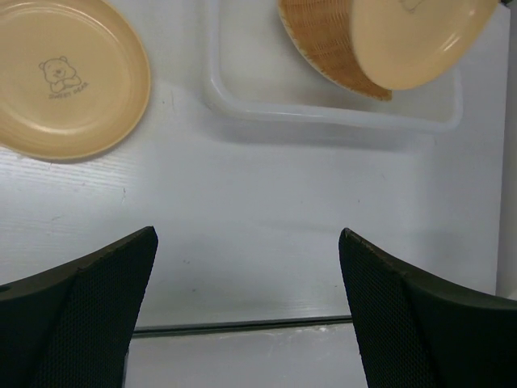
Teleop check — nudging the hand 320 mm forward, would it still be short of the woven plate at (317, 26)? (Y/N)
Y
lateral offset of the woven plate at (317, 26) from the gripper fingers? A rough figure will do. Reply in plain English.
Probably 91 mm to the right.
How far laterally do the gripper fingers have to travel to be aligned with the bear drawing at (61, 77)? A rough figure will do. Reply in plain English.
Looks like 224 mm to the left.
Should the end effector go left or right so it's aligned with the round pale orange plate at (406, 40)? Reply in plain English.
Right!
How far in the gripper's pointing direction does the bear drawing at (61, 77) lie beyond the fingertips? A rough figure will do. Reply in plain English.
Looks like 254 mm.
